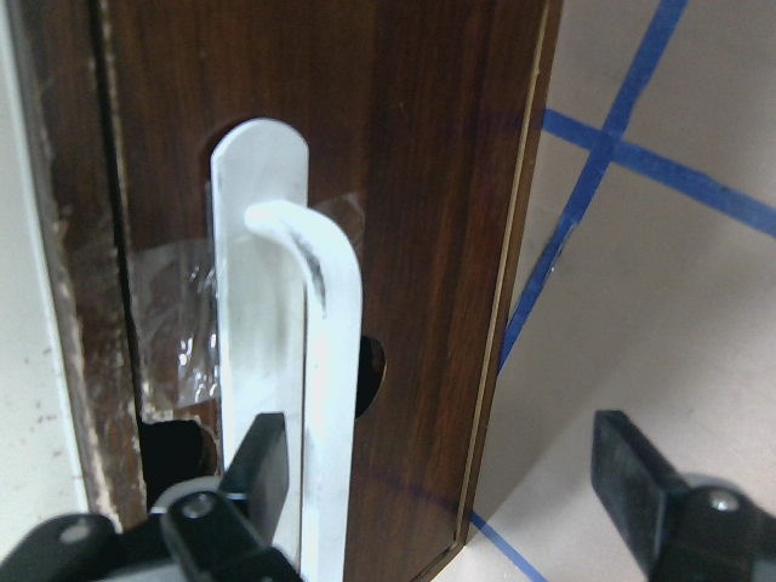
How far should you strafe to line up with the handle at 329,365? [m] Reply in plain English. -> The left-right offset of the handle at 329,365 with respect to the end effector is 0.028 m to the left.
